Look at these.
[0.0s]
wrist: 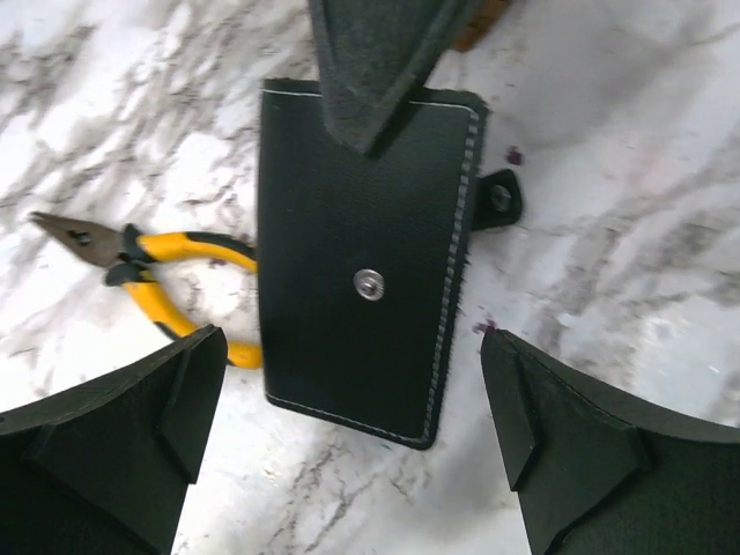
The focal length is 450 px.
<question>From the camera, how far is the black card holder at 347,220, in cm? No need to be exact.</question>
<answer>The black card holder at 347,220 sits about 12 cm away.</answer>
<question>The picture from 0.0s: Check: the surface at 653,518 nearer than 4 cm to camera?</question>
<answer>no</answer>
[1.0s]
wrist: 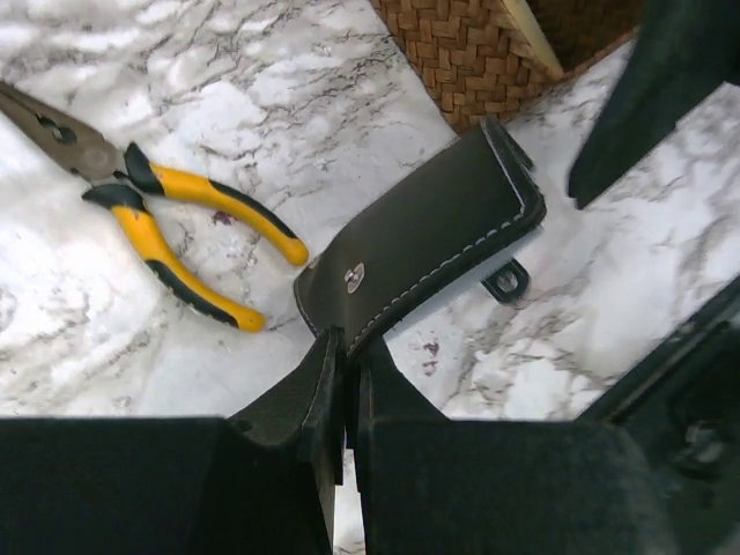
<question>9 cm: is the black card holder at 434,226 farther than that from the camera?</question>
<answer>yes</answer>
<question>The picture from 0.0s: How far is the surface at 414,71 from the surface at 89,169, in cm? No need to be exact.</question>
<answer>23 cm</answer>
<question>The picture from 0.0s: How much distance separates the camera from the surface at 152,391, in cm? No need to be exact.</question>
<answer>I'd estimate 10 cm.</answer>
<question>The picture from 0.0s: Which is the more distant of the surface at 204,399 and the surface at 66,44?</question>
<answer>The surface at 66,44, by depth.</answer>
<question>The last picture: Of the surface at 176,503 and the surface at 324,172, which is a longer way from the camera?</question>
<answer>That's the surface at 324,172.</answer>
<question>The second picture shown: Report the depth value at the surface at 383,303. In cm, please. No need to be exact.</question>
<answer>Depth: 12 cm.</answer>
